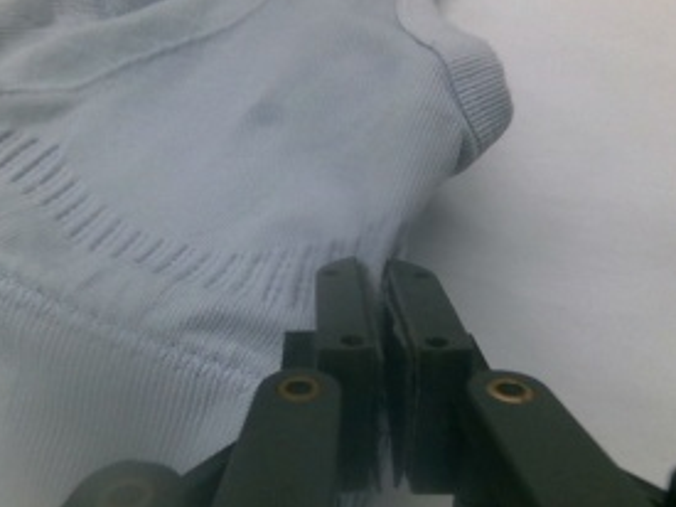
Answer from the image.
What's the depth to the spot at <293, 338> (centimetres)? 8.3 cm
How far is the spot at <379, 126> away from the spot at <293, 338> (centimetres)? 6.4 cm
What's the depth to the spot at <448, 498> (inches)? 4.4 in
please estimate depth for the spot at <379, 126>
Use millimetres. 127 mm
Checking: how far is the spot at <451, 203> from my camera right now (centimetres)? 16.5 cm
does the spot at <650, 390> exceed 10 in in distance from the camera no
